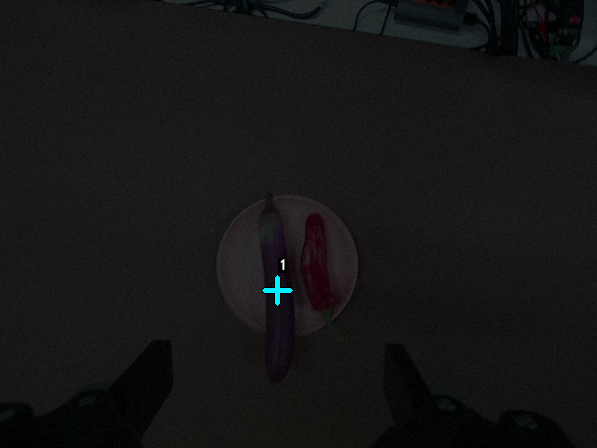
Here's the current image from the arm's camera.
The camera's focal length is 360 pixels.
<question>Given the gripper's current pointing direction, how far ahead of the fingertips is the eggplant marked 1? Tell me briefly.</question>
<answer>12.3 in along the approach axis.</answer>
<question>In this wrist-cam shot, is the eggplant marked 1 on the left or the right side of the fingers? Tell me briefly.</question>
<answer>Left, judging by the image.</answer>
